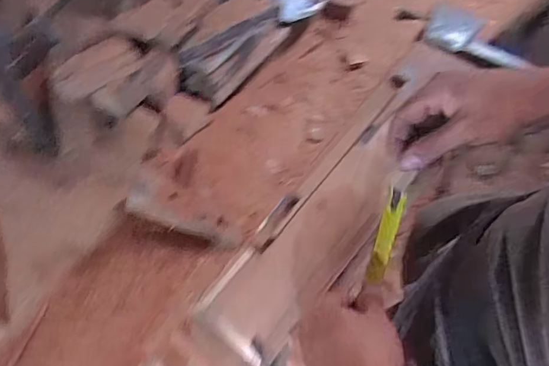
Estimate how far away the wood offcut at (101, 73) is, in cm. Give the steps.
Endpoints: (54, 92), (137, 47)
Actual span ≈ 22.5 cm
Span in pixels = √((137 − 54)² + (92 − 47)²) = 94 px
Focal length ≈ 470 px
Distance = focal length × actual span ÷ span in pixels = 470 × 22.5 ÷ 94 = 112.5 cm
